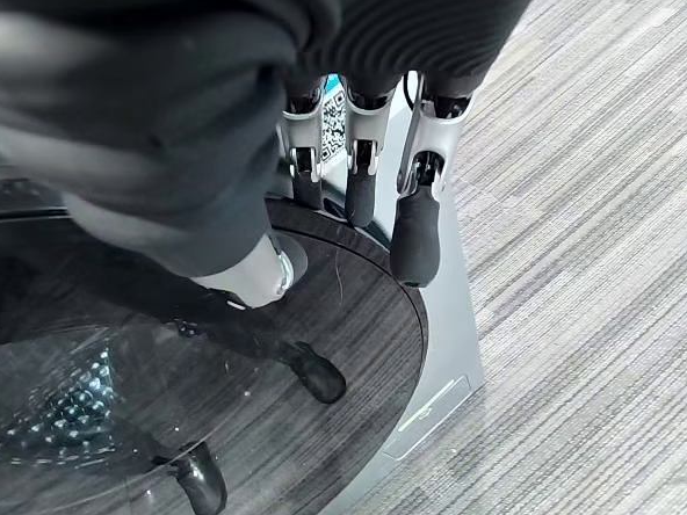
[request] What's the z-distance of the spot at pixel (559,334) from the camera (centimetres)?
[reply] 60 cm.
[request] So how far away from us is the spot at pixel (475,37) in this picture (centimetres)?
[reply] 7 cm, roughly.
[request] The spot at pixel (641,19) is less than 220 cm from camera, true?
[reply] yes
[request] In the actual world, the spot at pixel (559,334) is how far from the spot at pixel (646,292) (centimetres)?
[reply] Around 14 cm.
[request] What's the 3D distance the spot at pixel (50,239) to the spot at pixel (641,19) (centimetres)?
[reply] Just about 128 cm.
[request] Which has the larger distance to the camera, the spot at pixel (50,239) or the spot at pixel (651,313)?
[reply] The spot at pixel (651,313) sits farther back.
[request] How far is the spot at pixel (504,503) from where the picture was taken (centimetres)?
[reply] The camera is 50 cm from the spot at pixel (504,503).
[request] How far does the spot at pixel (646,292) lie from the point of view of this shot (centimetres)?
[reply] Close to 59 cm.
